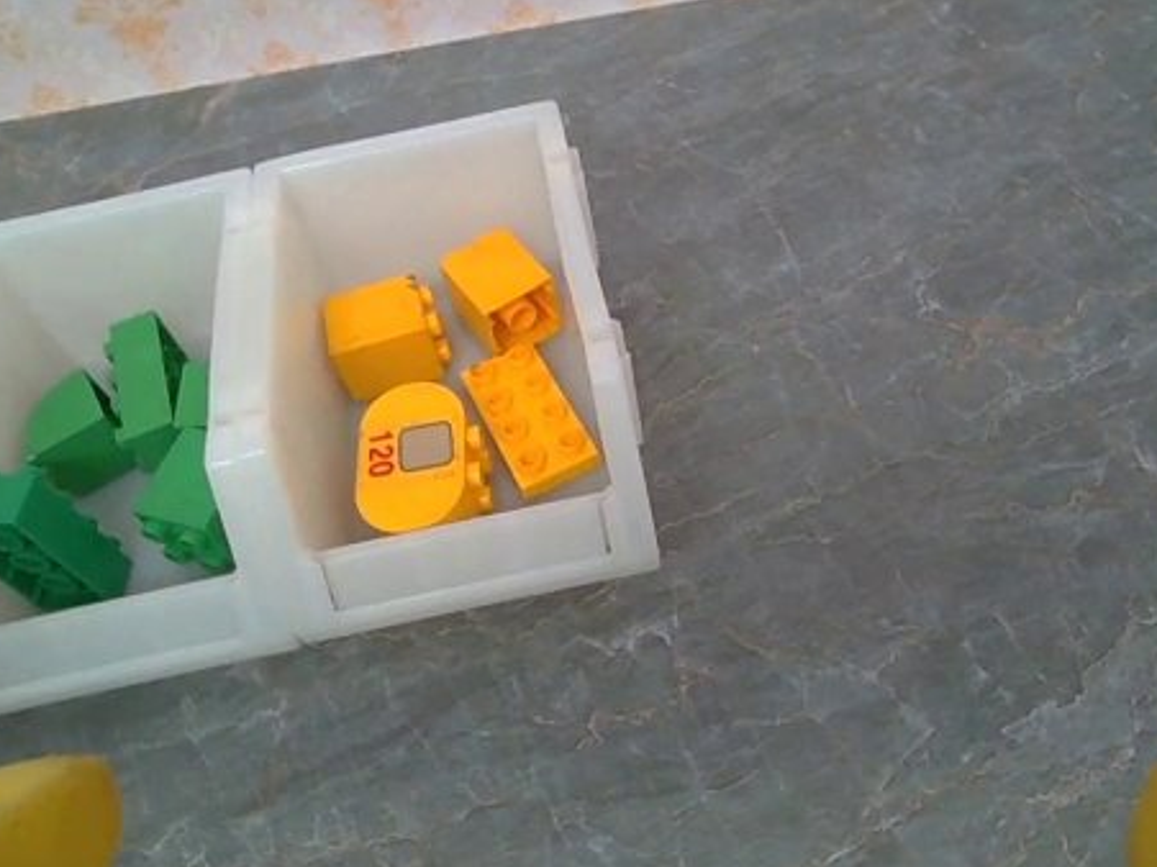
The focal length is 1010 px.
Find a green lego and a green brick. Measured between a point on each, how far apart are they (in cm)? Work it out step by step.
Green lego: pixel (8, 519), depth ≈ 31.9 cm
Green brick: pixel (70, 427), depth ≈ 37.9 cm
Offset in the image plane ≈ 3.3 cm
Depth offset = 37.9 - 31.9 = 6.0 cm
Straight-line distance = √(offset in the image plane² + depth offset²) = √(3.3² + 6.0²) = 6.8 cm
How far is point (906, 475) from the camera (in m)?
0.365
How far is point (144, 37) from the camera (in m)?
0.566
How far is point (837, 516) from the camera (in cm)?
35.8
